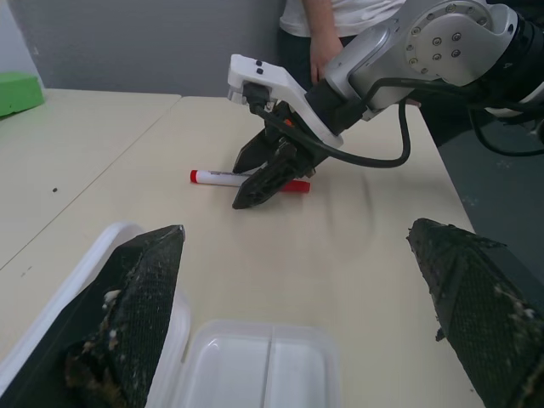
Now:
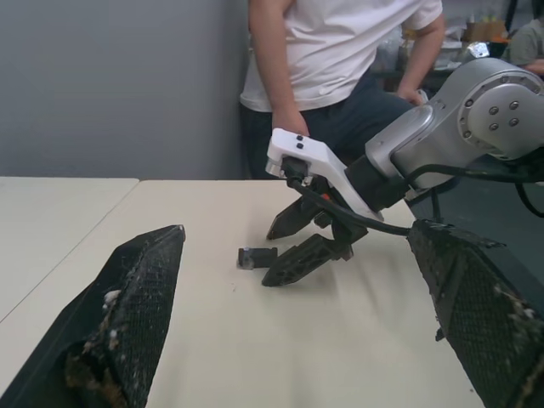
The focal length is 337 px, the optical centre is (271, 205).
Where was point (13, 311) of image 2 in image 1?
[89, 184]
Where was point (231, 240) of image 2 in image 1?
hidden
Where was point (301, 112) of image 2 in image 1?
[340, 38]
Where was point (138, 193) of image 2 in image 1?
[182, 105]
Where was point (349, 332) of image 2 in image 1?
[351, 215]
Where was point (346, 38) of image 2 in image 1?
out of view
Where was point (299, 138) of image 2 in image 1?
moved
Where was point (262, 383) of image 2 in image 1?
[276, 240]
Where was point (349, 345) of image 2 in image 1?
[349, 223]
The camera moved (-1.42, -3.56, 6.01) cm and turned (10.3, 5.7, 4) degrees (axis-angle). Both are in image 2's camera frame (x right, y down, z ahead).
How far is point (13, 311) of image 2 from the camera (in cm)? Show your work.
In image 1: (89, 184)
Lens distortion: too large to triangulate
Estimated depth ≈ 28.8 cm
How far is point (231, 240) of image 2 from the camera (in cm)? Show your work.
In image 1: hidden, so can't triangulate
Estimated depth ≈ 36.9 cm
